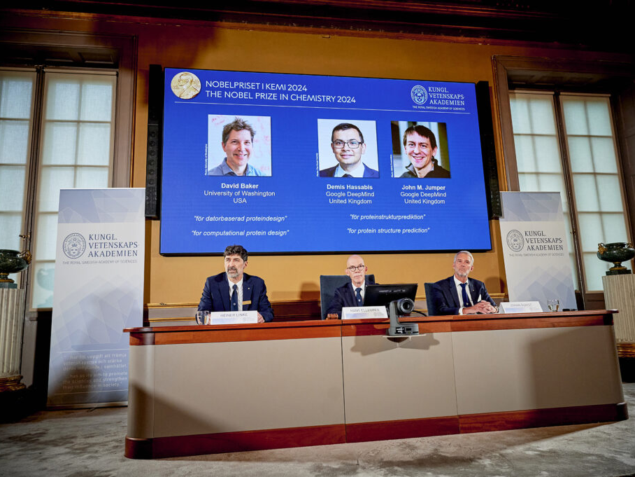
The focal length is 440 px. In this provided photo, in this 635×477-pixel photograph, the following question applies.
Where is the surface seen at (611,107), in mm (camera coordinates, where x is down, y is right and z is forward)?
(-1766, 3973, 5922)

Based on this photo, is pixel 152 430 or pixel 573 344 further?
pixel 573 344

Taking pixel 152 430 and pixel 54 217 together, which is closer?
pixel 152 430

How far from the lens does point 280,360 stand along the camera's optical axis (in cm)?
256

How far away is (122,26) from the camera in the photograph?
15.7 feet

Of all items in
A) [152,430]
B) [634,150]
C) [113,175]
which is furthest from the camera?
[634,150]

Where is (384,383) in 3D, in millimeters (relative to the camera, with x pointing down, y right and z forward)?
(858, 401, 2616)

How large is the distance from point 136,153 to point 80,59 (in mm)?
1376

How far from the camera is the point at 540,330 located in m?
2.85

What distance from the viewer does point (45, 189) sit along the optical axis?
474cm

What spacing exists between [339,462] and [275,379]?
22.3 inches

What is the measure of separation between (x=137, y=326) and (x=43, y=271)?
1.32 meters

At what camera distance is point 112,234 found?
427cm

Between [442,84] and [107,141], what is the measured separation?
3835mm

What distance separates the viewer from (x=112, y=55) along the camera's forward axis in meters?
4.88

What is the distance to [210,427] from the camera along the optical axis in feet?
7.99

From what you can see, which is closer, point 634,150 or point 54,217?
point 54,217

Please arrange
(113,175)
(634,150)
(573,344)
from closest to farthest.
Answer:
(573,344)
(113,175)
(634,150)

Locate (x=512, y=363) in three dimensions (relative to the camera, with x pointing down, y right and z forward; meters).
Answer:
(0.78, 1.23, 2.77)

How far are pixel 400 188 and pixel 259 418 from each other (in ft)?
9.92

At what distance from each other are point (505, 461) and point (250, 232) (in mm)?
3026

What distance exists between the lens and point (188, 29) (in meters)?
4.85

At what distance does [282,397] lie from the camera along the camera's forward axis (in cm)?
252
